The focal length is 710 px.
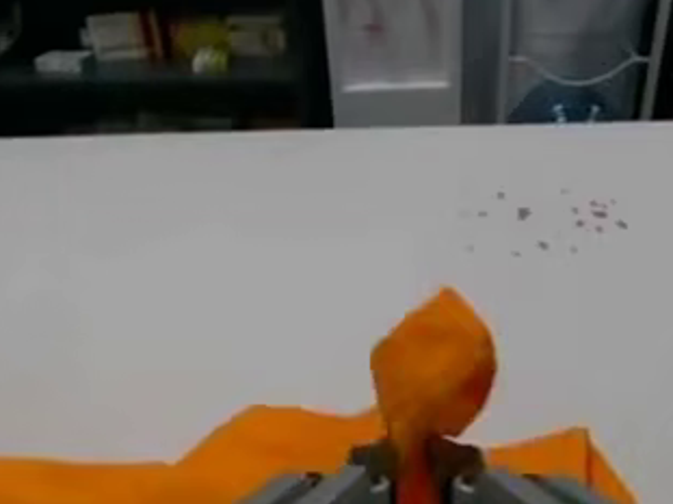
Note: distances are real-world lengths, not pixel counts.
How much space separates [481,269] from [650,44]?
151.0 centimetres

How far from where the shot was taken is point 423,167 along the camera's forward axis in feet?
1.922

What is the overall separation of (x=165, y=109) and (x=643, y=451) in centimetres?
190.3

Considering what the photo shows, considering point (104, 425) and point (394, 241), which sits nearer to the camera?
point (104, 425)

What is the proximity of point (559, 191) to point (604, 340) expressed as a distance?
170 mm

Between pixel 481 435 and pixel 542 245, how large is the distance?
0.580ft

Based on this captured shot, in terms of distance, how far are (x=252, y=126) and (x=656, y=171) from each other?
5.248 ft

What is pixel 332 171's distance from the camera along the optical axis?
1.945ft

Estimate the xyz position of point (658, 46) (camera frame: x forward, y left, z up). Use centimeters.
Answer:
(152.5, -70.7, 44.9)

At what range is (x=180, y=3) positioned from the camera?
6.369 feet

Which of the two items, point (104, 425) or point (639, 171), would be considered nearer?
point (104, 425)

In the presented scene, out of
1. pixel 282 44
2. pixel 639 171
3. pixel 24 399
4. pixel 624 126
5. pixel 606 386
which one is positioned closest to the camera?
pixel 606 386

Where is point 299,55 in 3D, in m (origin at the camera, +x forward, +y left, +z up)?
(1.758, 0.085, 0.477)

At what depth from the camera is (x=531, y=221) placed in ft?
1.650

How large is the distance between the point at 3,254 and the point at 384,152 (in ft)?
1.014

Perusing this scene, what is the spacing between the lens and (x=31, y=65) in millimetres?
1922

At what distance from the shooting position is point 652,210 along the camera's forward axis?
0.501 metres

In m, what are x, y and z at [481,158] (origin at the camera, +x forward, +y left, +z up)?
(0.588, -0.122, 0.077)

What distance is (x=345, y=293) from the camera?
456 mm

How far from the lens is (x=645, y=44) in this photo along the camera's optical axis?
1.722 m

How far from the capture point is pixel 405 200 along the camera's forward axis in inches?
21.46

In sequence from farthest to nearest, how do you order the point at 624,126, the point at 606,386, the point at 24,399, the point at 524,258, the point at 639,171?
the point at 624,126 → the point at 639,171 → the point at 524,258 → the point at 24,399 → the point at 606,386

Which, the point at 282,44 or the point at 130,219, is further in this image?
the point at 282,44
